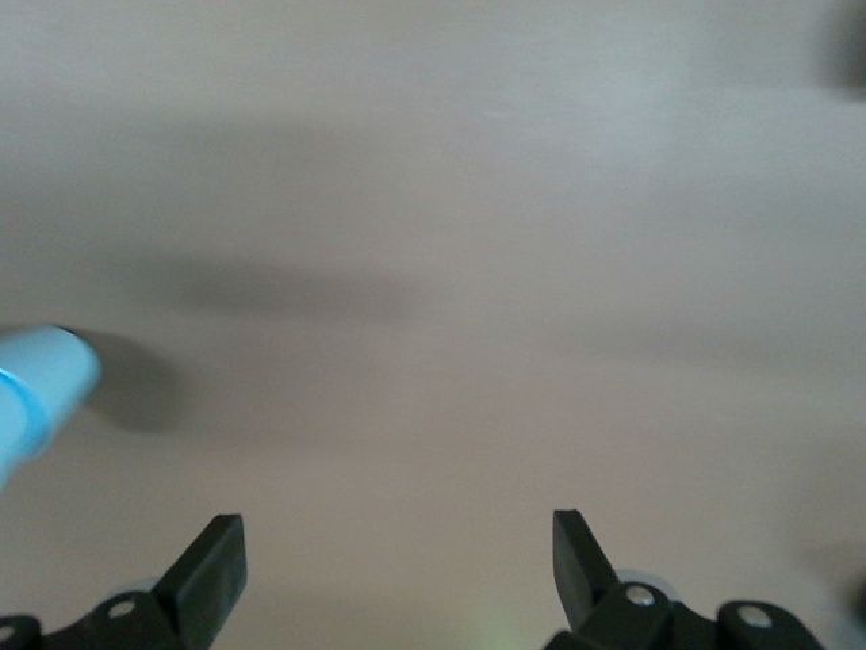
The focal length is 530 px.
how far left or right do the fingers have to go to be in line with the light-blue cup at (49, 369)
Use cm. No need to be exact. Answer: left: 26
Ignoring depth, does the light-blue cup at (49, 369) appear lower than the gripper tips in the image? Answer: no
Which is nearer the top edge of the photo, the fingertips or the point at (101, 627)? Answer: the fingertips
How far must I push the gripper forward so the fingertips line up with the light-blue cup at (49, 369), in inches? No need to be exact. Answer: 8
